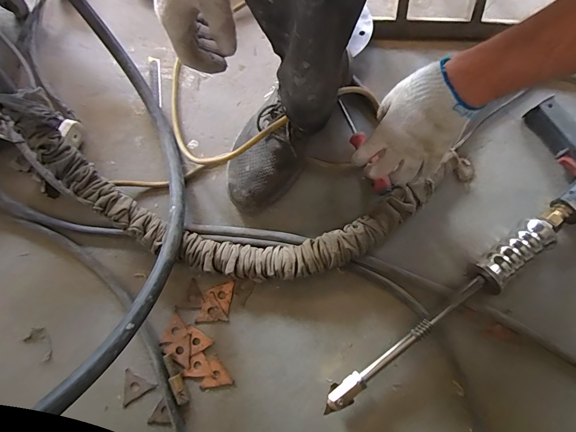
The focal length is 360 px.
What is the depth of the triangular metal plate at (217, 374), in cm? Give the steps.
Edges: (200, 382), (234, 382)
Actual size ≈ 4.1 cm
Size in pixels = 234 - 200 = 34 px
Distance from the camera = focal length · actual size / size in pixels = 360 · 4.1 / 34 = 43.4 cm
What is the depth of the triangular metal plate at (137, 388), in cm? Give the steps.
Edges: (127, 368), (126, 406)
Actual size ≈ 4.7 cm
Size in pixels = √((127 - 126)² + (406 - 368)²) = 38 px
Distance from the camera = focal length · actual size / size in pixels = 360 · 4.7 / 38 = 44.5 cm
